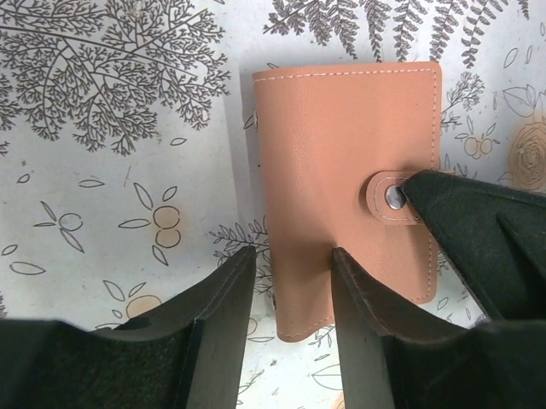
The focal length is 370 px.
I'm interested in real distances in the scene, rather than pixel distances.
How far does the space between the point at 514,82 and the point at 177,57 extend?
16.7cm

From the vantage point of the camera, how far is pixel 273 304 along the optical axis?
0.160 m

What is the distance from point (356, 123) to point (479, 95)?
0.087 metres

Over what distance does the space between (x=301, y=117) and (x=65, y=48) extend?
80mm

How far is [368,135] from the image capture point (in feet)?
0.452

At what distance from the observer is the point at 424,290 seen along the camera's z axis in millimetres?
160

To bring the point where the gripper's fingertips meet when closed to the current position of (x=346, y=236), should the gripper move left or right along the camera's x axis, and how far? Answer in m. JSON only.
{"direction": "right", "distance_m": 0.022}

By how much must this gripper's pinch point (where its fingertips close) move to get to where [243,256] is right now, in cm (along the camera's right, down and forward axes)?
(-1.8, -0.2, -1.8)

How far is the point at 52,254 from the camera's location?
13.1cm

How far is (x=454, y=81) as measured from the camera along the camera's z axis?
0.560 feet

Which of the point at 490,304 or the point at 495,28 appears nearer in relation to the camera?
the point at 490,304

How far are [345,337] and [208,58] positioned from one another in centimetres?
10.7

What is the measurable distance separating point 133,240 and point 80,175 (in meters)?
0.029

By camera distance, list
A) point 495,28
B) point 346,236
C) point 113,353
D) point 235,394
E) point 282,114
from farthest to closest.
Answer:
point 495,28, point 346,236, point 282,114, point 235,394, point 113,353

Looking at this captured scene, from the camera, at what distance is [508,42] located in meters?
0.177

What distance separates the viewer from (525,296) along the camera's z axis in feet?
0.409

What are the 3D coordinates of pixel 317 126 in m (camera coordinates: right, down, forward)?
(0.016, -0.028, 0.132)

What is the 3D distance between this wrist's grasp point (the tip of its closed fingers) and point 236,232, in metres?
0.024

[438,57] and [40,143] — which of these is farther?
[438,57]

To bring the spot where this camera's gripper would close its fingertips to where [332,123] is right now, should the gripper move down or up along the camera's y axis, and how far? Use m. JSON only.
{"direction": "up", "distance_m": 0.050}

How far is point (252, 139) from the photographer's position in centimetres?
14.6

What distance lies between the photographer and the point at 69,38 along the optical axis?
0.122 m

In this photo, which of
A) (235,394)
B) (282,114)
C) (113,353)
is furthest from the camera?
(282,114)

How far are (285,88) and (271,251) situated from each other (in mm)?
60

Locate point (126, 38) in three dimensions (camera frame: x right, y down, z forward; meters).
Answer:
(-0.049, -0.056, 0.127)

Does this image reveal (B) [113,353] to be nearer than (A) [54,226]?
Yes

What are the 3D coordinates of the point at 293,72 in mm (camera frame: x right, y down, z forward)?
(7, -45, 125)
